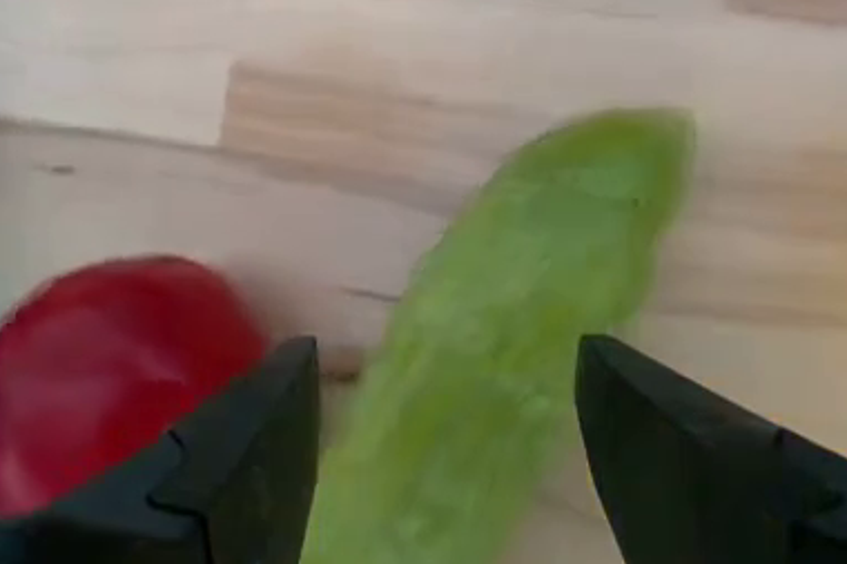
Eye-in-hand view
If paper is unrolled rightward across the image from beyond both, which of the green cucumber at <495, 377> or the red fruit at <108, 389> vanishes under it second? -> the green cucumber
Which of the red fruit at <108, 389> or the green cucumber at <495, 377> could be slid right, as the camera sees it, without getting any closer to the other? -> the green cucumber
